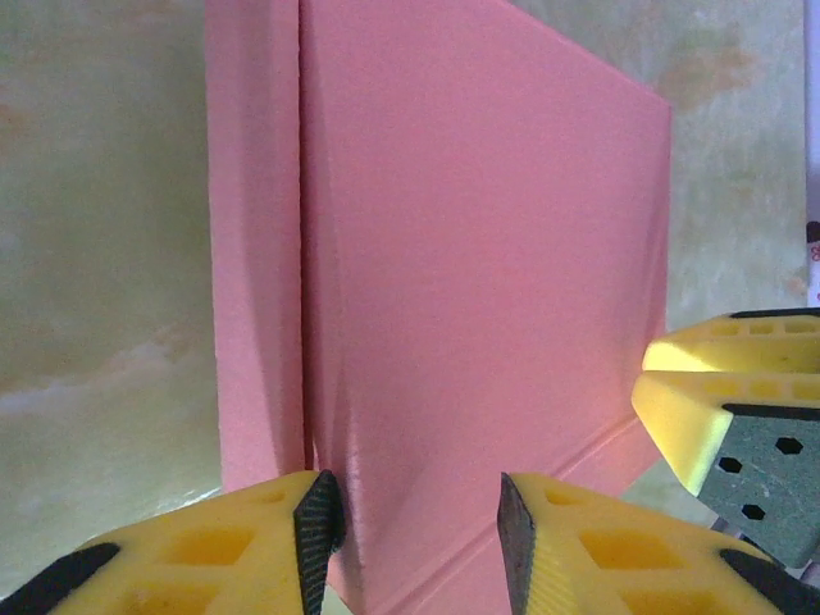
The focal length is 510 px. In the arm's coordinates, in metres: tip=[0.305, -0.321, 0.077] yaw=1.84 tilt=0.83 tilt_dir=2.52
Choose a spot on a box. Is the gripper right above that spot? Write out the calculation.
Box: at (473, 256)
Spot straight below the gripper: (377, 448)
Error right in the image ~ 0.030 m
Error up in the image ~ 0.041 m
Image right, in the arm's axes = (cos(yaw), sin(yaw)) = (cos(1.84), sin(1.84)) = (-0.266, 0.964)
Image up, in the arm's axes = (-sin(yaw), cos(yaw)) = (-0.964, -0.266)
Move = error right * image right + error up * image up = 0.030 * (-0.266, 0.964) + 0.041 * (-0.964, -0.266) = (-0.048, 0.018) m
Target = tip + move = (0.305, -0.321) + (-0.048, 0.018) = (0.257, -0.303) m
Length of the move = sqrt((-0.048)**2 + 0.018**2) = 0.051 m
Lined up (within 0.02 m)? 0.051 >= 0.02, so no
